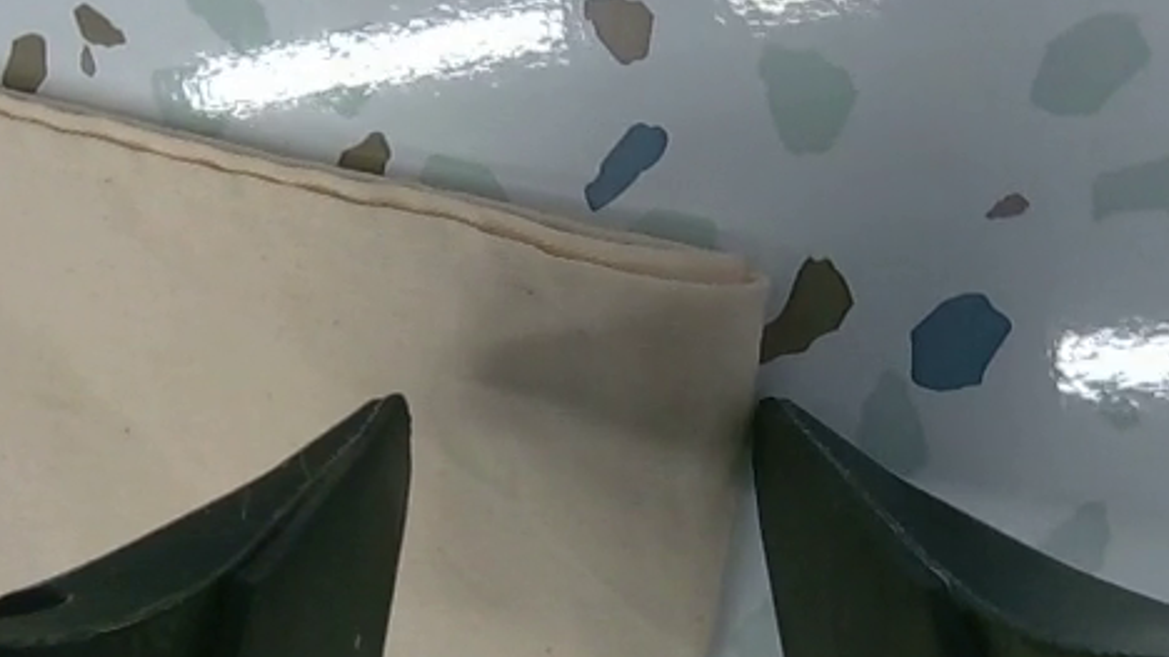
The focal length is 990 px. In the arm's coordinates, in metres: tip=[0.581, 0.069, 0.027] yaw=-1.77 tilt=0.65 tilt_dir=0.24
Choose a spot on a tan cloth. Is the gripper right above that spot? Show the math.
Tan cloth: pixel (56, 326)
Spot straight below the gripper: (602, 396)
Error right in the picture ≈ -0.112 m
Error up in the picture ≈ 0.001 m
Picture right, in the arm's axes = (cos(yaw), sin(yaw)) = (cos(-1.77), sin(-1.77)) = (-0.198, -0.980)
Picture up, in the arm's axes = (-sin(yaw), cos(yaw)) = (0.980, -0.198)
Move = error right × picture right + error up × picture up = -0.112 × (-0.198, -0.980) + 0.001 × (0.980, -0.198) = (0.023, 0.110) m
New position = tip + move = (0.581, 0.069) + (0.023, 0.110) = (0.604, 0.179) m
Length of the move = √(0.023² + 0.110²) = 0.112 m
Lined up (within 0.02 m)? 0.112 ≥ 0.02, so no
